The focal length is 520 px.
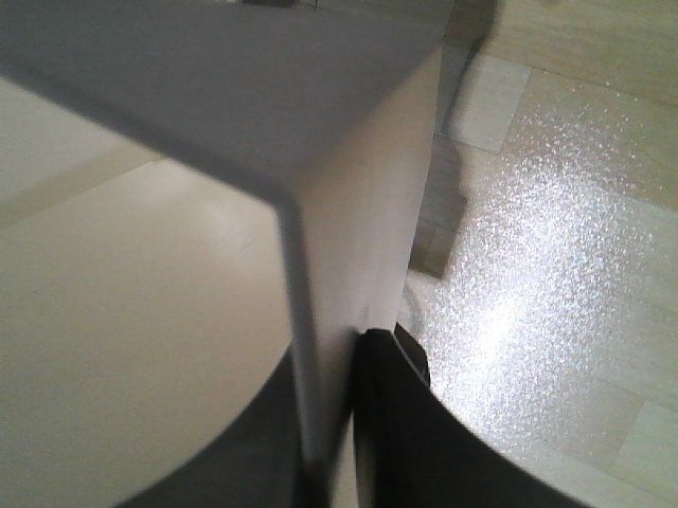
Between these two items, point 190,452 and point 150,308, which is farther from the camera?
point 150,308

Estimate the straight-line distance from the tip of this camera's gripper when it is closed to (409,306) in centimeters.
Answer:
69.0

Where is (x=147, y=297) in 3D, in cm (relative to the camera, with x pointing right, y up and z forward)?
(-12.0, -3.7, 32.7)

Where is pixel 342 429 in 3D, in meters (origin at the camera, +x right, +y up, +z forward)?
(0.000, -0.040, 0.110)

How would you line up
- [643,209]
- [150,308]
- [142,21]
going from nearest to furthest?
[142,21] → [150,308] → [643,209]

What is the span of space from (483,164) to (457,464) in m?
0.660

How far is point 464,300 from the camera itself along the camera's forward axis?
2.295 ft

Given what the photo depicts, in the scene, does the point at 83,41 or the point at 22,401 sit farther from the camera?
the point at 22,401

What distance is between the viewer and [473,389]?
1.034 meters

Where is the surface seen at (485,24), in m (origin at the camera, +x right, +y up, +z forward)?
(0.163, 0.243, 0.600)

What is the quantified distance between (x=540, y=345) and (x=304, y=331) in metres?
0.675

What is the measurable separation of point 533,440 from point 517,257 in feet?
1.882

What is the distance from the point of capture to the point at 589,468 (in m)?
1.009

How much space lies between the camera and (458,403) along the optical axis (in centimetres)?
107.6

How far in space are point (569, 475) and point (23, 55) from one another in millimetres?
1178

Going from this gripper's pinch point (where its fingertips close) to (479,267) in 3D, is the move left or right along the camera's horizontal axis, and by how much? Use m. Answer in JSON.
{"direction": "right", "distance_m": 0.174}

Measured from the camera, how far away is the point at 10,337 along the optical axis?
252 millimetres

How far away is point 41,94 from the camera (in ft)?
0.207

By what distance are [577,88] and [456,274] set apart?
267 mm

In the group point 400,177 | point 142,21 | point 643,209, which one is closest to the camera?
point 142,21

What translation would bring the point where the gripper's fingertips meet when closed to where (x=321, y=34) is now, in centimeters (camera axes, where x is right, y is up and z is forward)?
(-0.5, 8.0, 0.8)

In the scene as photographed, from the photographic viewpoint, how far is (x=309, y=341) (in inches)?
3.76

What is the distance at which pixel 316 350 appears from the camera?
0.099 metres

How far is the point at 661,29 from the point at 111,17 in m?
0.695

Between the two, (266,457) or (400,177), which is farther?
(400,177)

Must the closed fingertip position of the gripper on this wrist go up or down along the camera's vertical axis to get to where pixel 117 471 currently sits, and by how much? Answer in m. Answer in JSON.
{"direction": "down", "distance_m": 0.074}

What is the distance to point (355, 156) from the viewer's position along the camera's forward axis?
7.7 cm
